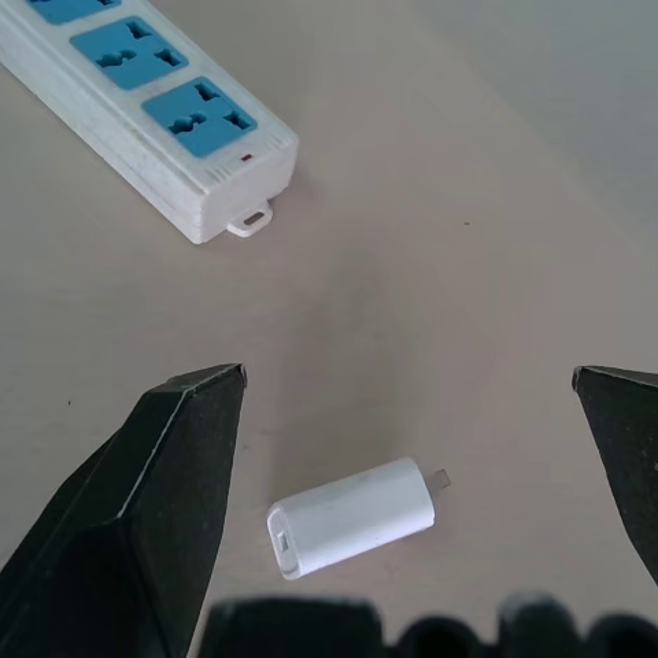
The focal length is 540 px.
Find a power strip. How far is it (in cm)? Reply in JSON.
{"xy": [181, 130], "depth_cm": 18.3}
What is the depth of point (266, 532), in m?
0.173
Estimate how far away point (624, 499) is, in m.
0.086
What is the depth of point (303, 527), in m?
0.158
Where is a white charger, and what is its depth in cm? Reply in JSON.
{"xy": [322, 527], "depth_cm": 16.0}
